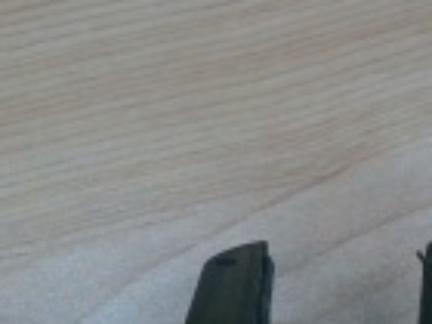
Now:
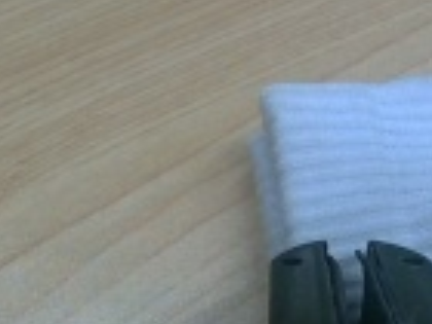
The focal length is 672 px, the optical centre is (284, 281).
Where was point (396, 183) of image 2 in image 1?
out of view
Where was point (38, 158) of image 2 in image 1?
[385, 132]
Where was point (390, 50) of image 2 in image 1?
out of view
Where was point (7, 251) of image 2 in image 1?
[354, 225]
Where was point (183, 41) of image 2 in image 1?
out of view
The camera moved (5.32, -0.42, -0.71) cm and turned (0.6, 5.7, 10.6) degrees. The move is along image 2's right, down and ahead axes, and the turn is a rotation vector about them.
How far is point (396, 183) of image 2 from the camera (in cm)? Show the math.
In image 1: out of view, so can't triangulate
Depth ≈ 11.6 cm
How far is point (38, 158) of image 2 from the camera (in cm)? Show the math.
In image 1: (385, 132)
Lens distortion: small
Corrected for the turn = (385, 132) rotated by (-0.6, -5.7, -10.6) degrees = (290, 131)
Parallax in x = 290 − 38 = 252 px
Pixels from centre = 290 − 284 = 6 px
Depth = (focal length × move right − pixels from centre × move ahead) ÷ parallax = (672 × 5.32 − 6 × (-0.71)) ÷ 252 = (3575.04 − (-4.26)) ÷ 252 = 3579.3 ÷ 252 = 14.2 cm
